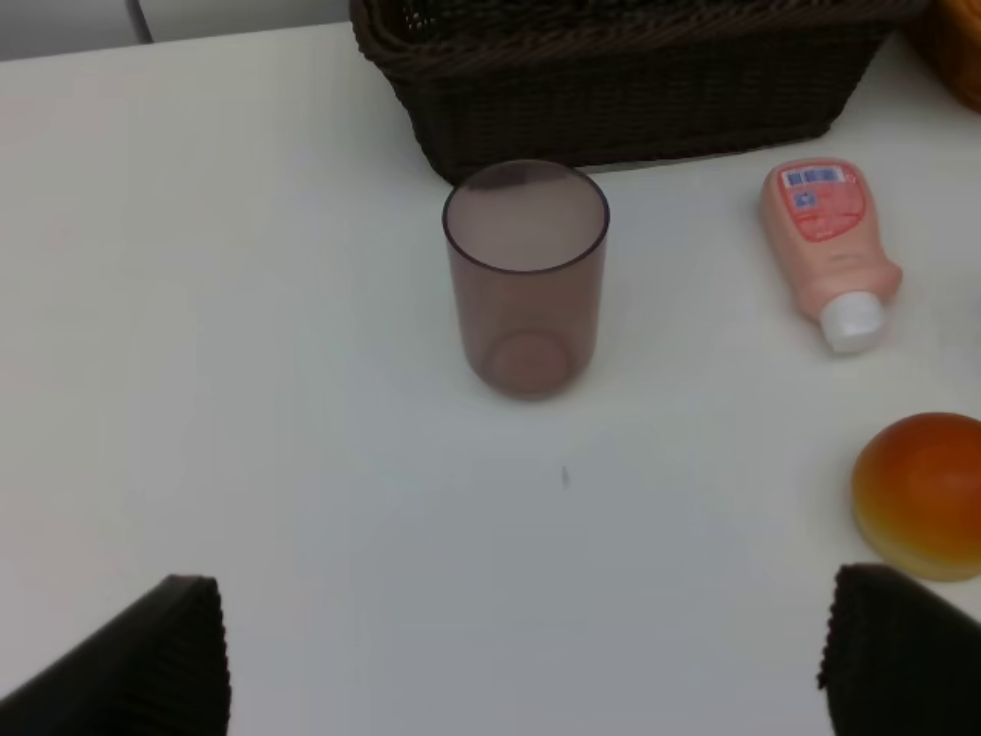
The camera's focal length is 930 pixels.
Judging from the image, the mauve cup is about 10.7 centimetres long.
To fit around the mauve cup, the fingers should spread 6.3 centimetres.
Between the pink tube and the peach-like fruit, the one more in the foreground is the peach-like fruit.
